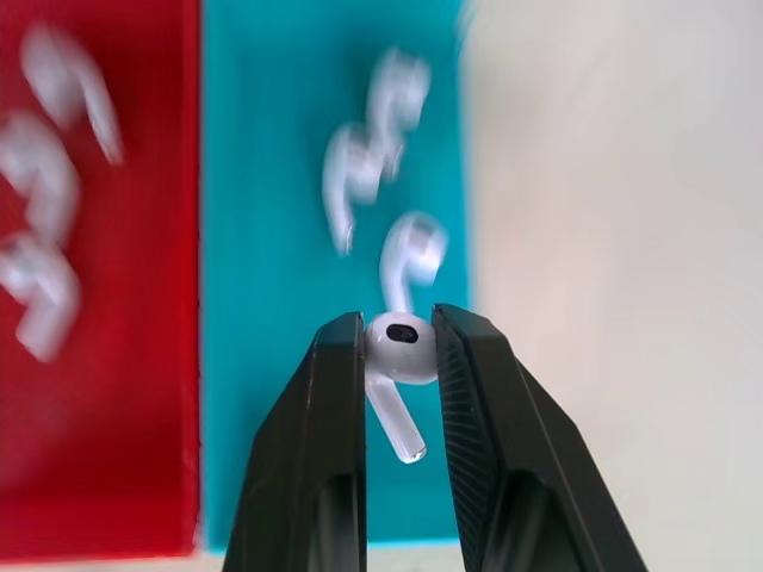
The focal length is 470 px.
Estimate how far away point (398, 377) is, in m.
0.096
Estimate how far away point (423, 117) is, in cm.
16.7
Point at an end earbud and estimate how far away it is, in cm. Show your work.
Pixel: (414, 250)
Opposite edges: (383, 252), (436, 273)
Size in the image = √((436 − 383)² + (273 − 252)²) = 57 px
True size ≈ 1.9 cm
Distance = focal length × true size / size in the image = 470 × 1.9 / 57 = 15.7 cm
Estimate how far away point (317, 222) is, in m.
0.163
